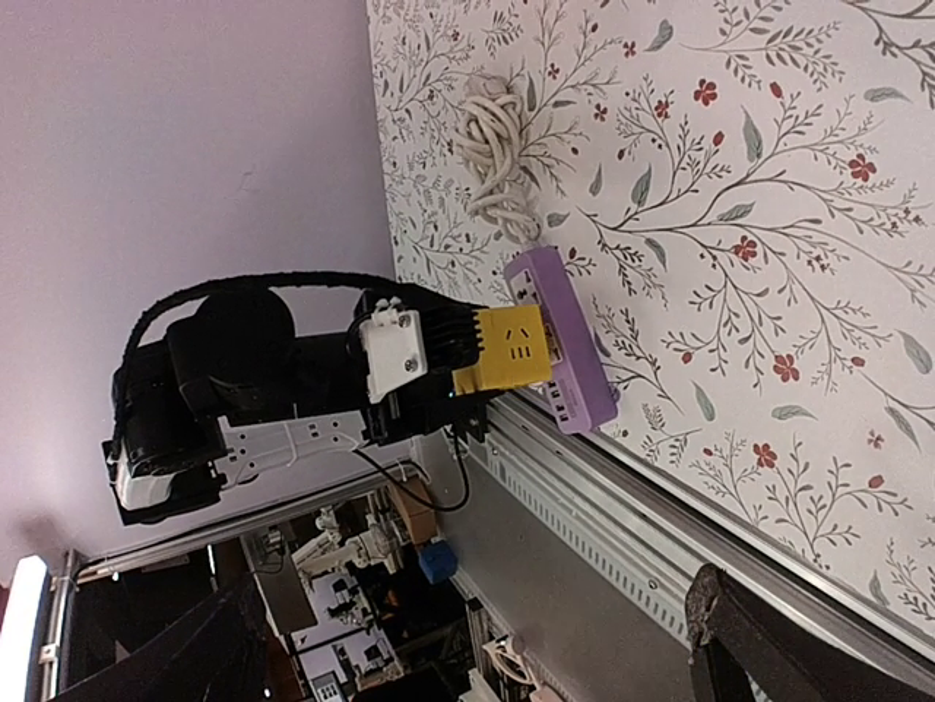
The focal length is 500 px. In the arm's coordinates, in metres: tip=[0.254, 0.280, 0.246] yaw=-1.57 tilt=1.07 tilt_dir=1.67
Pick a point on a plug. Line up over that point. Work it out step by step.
Plug: pixel (512, 348)
Spot straight below the gripper: (884, 331)
Error right in the picture ≈ -0.218 m
Error up in the picture ≈ -0.091 m
Picture right, in the arm's axes = (cos(yaw), sin(yaw)) = (cos(-1.57), sin(-1.57)) = (0.001, -1.000)
Picture up, in the arm's axes = (-sin(yaw), cos(yaw)) = (1.000, 0.001)
Move = error right * picture right + error up * picture up = -0.218 * (0.001, -1.000) + (-0.091) * (1.000, 0.001) = (-0.091, 0.218) m
Target = tip + move = (0.254, 0.280) + (-0.091, 0.218) = (0.163, 0.498) m
Length of the move = sqrt((-0.091)^2 + 0.218^2) = 0.236 m
Already lined up (within 0.02 m)? 0.236 >= 0.02, so no
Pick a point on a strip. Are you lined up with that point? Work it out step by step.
Strip: pixel (567, 351)
Spot straight below the gripper: (884, 331)
Error right in the picture ≈ -0.218 m
Error up in the picture ≈ -0.110 m
Picture right, in the arm's axes = (cos(yaw), sin(yaw)) = (cos(-1.57), sin(-1.57)) = (0.001, -1.000)
Picture up, in the arm's axes = (-sin(yaw), cos(yaw)) = (1.000, 0.001)
Move = error right * picture right + error up * picture up = -0.218 * (0.001, -1.000) + (-0.110) * (1.000, 0.001) = (-0.110, 0.218) m
Target = tip + move = (0.254, 0.280) + (-0.110, 0.218) = (0.144, 0.498) m
Length of the move = sqrt((-0.110)^2 + 0.218^2) = 0.244 m
Lined up (within 0.02 m)? 0.244 >= 0.02, so no
